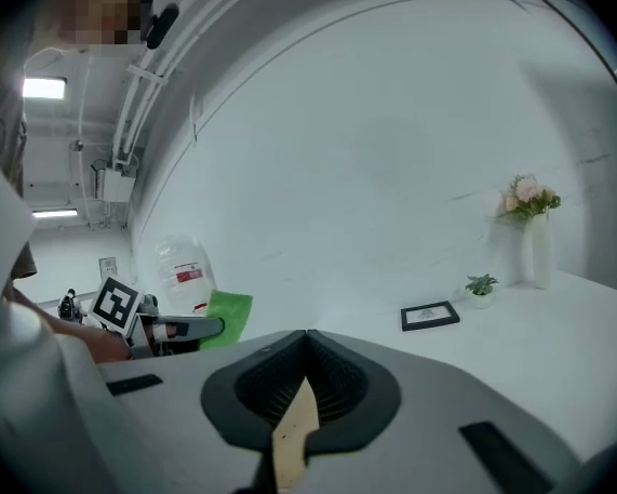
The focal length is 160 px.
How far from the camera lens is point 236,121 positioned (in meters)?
0.788

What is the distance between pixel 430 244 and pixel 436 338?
0.271m

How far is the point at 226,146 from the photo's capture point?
0.835 m

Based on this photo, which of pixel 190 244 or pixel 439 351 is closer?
pixel 439 351

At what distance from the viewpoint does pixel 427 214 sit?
1.406ft

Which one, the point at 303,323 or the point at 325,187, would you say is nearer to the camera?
the point at 325,187

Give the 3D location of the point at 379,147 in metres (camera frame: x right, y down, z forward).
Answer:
(0.238, -0.333, 0.471)

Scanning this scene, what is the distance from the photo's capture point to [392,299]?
0.496 m

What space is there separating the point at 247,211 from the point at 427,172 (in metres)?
0.756

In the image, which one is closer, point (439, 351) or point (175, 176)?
point (439, 351)

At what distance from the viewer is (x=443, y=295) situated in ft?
1.376

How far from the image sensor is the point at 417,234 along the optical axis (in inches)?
17.61

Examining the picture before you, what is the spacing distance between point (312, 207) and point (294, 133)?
0.343 metres

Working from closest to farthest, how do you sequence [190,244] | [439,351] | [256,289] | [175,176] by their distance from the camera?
[439,351] < [256,289] < [190,244] < [175,176]

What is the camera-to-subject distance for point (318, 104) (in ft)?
1.813

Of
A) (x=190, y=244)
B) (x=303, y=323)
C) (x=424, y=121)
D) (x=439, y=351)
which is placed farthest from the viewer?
(x=190, y=244)

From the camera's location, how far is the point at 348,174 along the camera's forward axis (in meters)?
0.530

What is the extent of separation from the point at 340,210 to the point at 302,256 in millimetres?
235

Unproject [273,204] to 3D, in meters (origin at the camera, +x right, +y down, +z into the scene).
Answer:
(-0.151, -0.184, 0.690)

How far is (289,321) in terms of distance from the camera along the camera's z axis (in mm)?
706

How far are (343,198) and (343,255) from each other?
20.0cm

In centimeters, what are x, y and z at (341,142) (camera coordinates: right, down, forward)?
(12.2, -38.1, 52.8)

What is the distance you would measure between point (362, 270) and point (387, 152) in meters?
0.404
